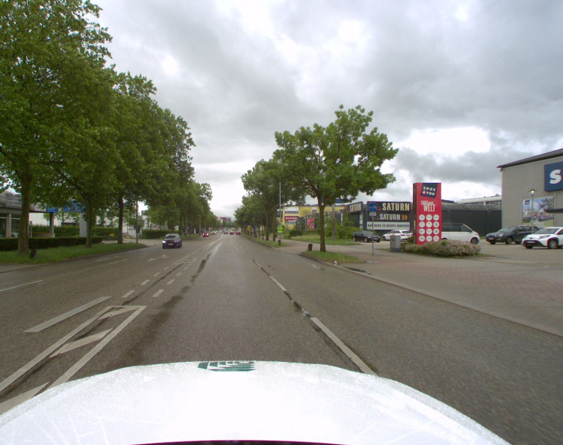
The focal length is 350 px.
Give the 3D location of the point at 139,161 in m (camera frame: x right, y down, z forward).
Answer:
(-9.91, -4.21, 22.69)

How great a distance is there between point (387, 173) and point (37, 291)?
1686cm

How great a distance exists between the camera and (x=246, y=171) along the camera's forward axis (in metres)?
50.9

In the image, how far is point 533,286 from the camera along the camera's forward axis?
9.82 meters

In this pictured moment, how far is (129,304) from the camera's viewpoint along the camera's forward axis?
6.75 metres

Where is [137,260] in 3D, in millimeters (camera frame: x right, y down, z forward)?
(-7964, 2058, 17811)

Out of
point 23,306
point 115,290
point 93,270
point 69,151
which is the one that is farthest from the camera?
point 69,151

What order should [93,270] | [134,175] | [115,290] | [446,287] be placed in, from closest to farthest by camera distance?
[115,290] → [446,287] → [93,270] → [134,175]

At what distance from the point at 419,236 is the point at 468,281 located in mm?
13358

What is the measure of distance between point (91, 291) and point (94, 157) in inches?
463

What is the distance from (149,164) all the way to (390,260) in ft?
64.7

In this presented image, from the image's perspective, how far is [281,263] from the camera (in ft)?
54.8

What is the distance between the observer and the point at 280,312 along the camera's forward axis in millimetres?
6576

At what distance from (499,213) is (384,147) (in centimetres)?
5605

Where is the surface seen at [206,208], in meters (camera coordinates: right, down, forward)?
(-16.54, -2.95, 72.46)

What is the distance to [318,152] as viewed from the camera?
21.6 metres

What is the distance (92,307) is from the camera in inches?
252

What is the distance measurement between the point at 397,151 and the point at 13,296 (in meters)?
18.7

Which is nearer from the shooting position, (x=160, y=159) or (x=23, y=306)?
(x=23, y=306)

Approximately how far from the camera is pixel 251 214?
206 feet

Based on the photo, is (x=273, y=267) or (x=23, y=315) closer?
(x=23, y=315)

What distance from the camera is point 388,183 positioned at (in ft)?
70.4

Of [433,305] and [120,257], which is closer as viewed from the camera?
[433,305]
